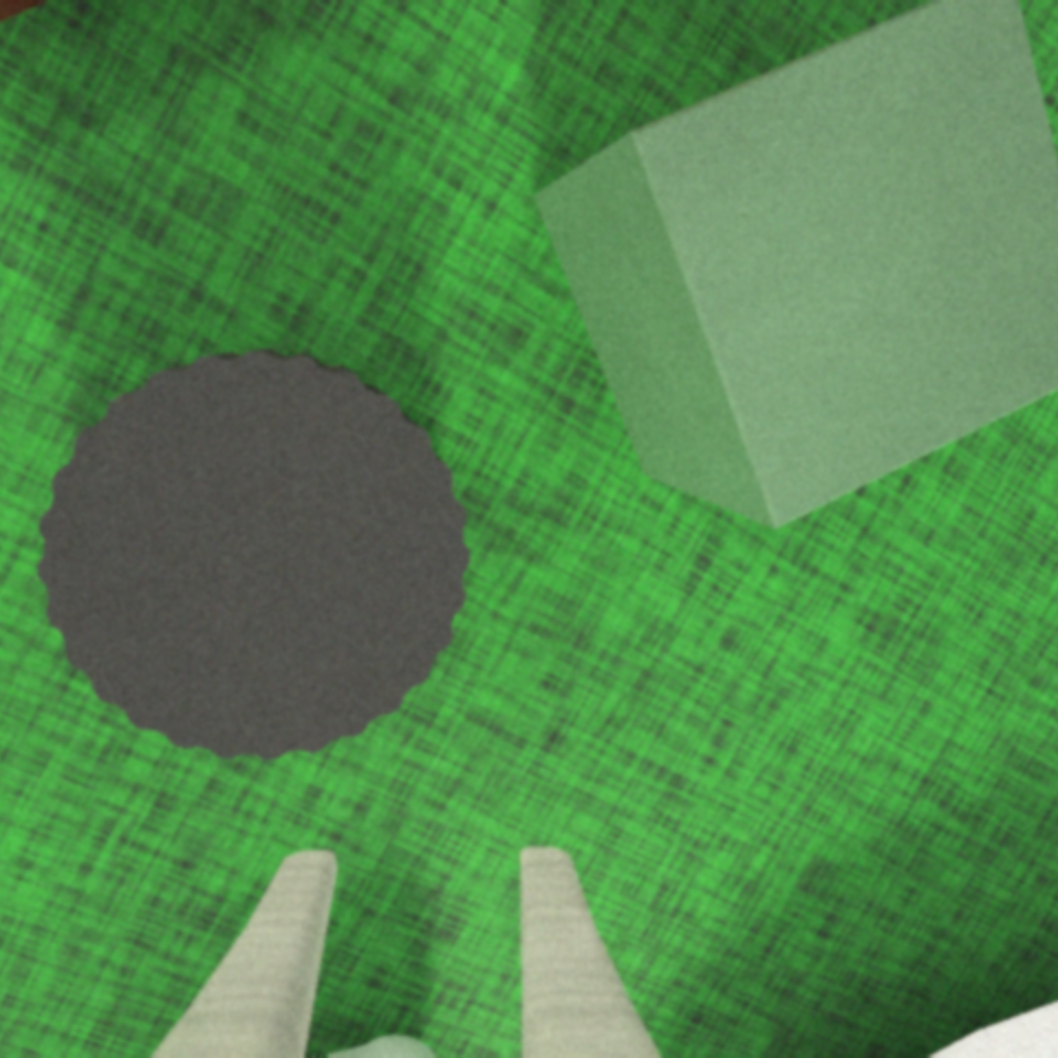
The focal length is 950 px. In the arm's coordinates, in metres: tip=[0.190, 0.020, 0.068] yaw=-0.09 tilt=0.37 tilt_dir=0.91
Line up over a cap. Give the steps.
Cap: pixel (254, 554)
Going straight down, the gripper lands at: (381, 644)
Gap right in the picture ≈ -0.017 m
Gap up in the picture ≈ 0.025 m
Picture right, in the arm's axes = (cos(yaw), sin(yaw)) = (cos(-0.09), sin(-0.09)) = (0.996, -0.090)
Picture up, in the arm's axes = (-sin(yaw), cos(yaw)) = (0.090, 0.996)
Move = gap right × picture right + gap up × picture up = -0.017 × (0.996, -0.090) + 0.025 × (0.090, 0.996) = (-0.015, 0.026) m
Target = tip + move = (0.190, 0.020) + (-0.015, 0.026) = (0.175, 0.046) m
Distance to move = √((-0.015)² + 0.026²) = 0.030 m
Lined up before the move (within 0.02 m)? 0.030 ≥ 0.02, so no
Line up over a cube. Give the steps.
Cube: pixel (832, 263)
Going straight down, the gripper lands at: (381, 644)
Gap right in the picture ≈ 0.054 m
Gap up in the picture ≈ 0.060 m
Picture right, in the arm's axes = (cos(yaw), sin(yaw)) = (cos(-0.09), sin(-0.09)) = (0.996, -0.090)
Picture up, in the arm's axes = (-sin(yaw), cos(yaw)) = (0.090, 0.996)
Move = gap right × picture right + gap up × picture up = 0.054 × (0.996, -0.090) + 0.060 × (0.090, 0.996) = (0.059, 0.055) m
Target = tip + move = (0.190, 0.020) + (0.059, 0.055) = (0.249, 0.075) m
Distance to move = √(0.059² + 0.055²) = 0.081 m
Lined up before the move (within 0.02 m)? 0.081 ≥ 0.02, so no
